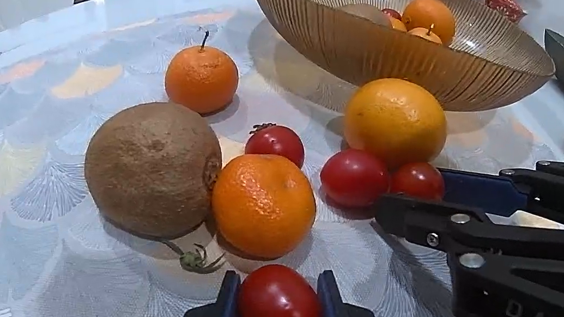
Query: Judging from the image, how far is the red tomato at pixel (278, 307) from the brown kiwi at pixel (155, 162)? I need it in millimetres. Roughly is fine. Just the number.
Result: 64
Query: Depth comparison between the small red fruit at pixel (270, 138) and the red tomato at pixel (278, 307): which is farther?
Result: small red fruit
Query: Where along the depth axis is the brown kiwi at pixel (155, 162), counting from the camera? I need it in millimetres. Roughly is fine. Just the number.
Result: 111
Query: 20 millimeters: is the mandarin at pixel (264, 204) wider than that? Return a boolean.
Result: True
